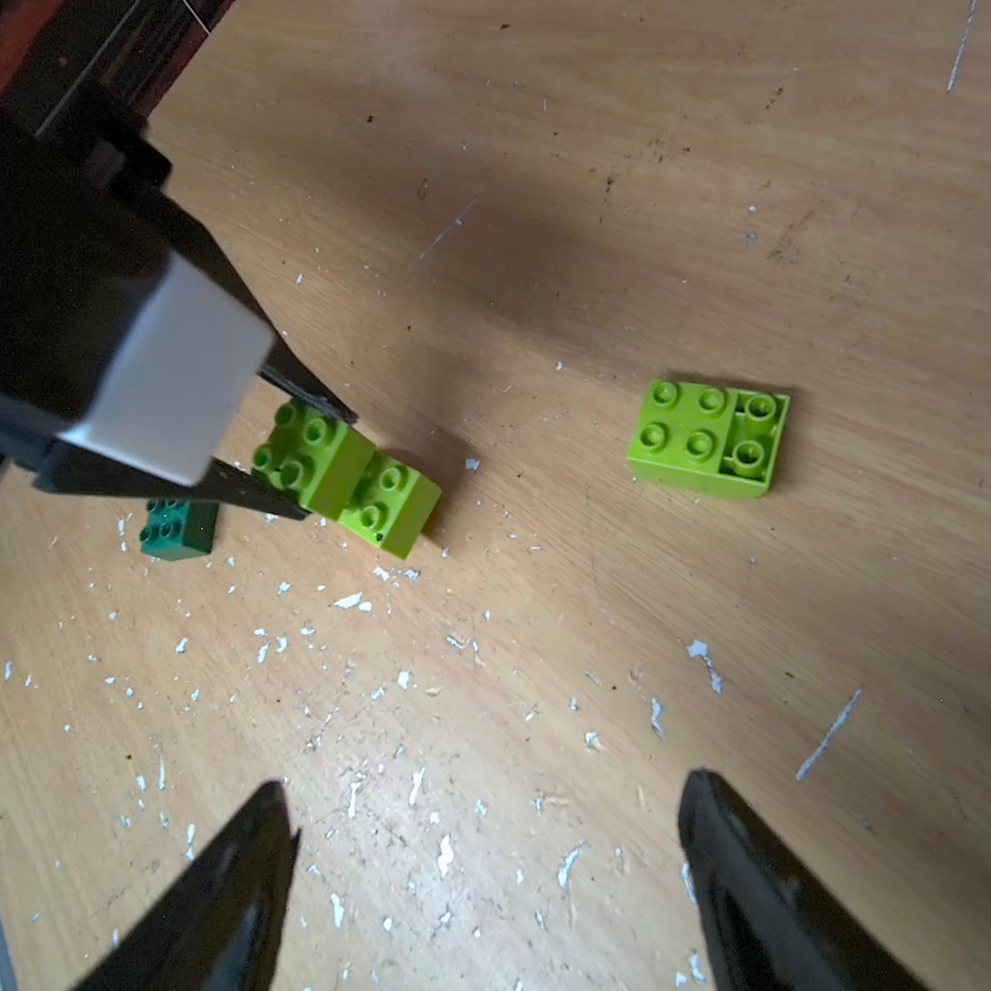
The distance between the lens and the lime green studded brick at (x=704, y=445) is 19.2 cm.
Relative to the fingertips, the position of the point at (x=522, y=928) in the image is lower.
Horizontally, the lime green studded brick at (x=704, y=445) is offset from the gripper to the right.
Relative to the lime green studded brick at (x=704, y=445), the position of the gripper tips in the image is lower.
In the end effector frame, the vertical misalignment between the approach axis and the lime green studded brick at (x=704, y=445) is 1.5 cm up.
